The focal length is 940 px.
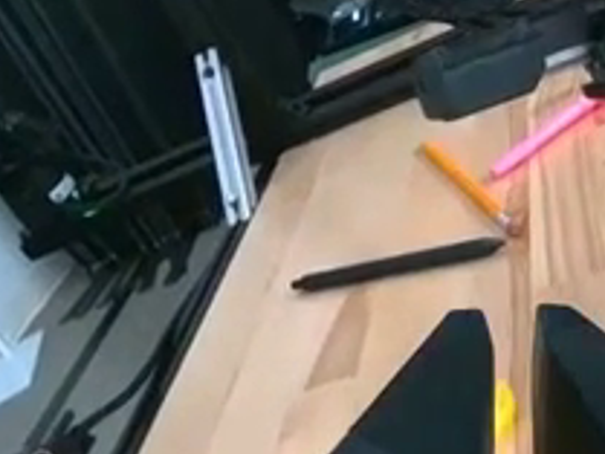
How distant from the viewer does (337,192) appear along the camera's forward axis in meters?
0.690

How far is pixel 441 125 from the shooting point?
68.7cm

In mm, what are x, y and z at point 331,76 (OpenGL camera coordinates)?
(30, 143, -891)

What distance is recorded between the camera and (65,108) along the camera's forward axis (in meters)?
3.170

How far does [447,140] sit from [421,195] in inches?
2.85

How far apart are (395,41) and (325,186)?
23.4 centimetres

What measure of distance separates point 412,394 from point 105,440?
0.476 m

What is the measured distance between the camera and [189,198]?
893 millimetres

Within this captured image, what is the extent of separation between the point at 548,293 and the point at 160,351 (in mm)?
274

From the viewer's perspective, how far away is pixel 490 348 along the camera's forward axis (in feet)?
0.296

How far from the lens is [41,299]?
3613mm

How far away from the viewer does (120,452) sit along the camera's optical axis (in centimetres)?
52.6

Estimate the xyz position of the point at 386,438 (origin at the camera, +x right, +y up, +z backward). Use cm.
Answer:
(0.7, -1.6, -7.2)

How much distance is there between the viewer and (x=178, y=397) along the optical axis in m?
0.554

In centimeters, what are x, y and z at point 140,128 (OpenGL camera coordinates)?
(-53.5, 33.5, -324.9)

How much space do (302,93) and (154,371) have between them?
34.3 centimetres

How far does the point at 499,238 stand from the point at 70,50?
9.188ft

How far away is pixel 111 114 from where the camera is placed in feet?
10.534
